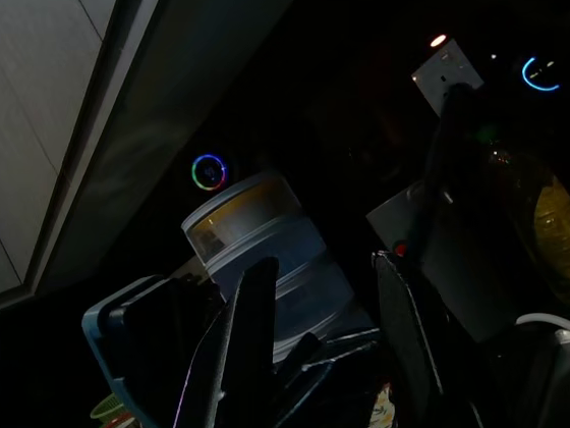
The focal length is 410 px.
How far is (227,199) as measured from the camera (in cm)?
74.9

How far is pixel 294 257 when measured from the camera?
2.449 ft

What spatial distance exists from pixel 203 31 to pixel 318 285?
45.9 cm

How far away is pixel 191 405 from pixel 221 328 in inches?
0.62

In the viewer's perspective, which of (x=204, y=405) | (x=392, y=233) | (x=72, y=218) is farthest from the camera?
(x=72, y=218)

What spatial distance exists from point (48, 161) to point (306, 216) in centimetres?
53.4

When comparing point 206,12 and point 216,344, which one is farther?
point 206,12

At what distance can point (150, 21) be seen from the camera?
50.0cm

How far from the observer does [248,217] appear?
0.75 m

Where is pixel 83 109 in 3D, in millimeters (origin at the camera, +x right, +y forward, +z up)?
(-327, 670, 170)

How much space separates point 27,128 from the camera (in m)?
0.83

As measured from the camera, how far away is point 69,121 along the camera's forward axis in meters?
0.72

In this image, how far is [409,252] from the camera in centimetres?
58.4

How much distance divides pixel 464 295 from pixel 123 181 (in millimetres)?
761

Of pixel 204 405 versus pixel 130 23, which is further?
pixel 130 23

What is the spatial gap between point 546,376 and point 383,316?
0.49m

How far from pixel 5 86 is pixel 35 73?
0.486ft

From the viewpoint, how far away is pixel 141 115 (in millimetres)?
728

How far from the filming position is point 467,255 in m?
0.56

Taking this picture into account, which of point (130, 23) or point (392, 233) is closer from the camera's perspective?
point (130, 23)

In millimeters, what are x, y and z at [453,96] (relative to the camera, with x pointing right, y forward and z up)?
(253, 609, 177)

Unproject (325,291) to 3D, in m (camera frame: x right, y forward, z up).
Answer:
(0.072, 0.743, -0.140)

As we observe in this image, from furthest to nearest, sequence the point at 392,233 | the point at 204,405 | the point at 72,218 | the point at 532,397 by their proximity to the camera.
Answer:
the point at 72,218 → the point at 392,233 → the point at 532,397 → the point at 204,405
